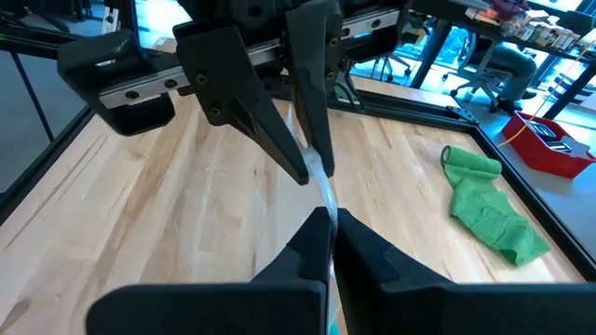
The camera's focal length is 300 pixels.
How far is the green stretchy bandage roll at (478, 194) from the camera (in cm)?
48.6
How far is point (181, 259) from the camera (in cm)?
30.8
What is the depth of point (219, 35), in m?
0.127
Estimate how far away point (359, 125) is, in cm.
59.6
